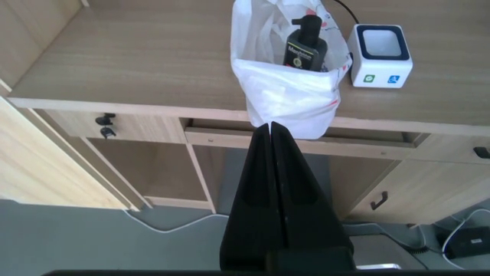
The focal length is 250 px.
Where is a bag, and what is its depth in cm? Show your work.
Pixel: (283, 100)
Opposite edges: (232, 69), (348, 69)
Apparent size = 348 − 232 = 116 px
Real size ≈ 17.2 cm
Depth = focal length × real size ÷ apparent size = 250 × 17.2 ÷ 116 = 37.1 cm
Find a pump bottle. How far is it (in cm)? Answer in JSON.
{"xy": [304, 46], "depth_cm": 37.7}
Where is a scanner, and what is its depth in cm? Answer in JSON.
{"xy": [380, 56], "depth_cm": 42.7}
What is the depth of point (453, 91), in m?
0.469
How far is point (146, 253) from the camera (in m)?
0.947
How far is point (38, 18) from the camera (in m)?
0.503
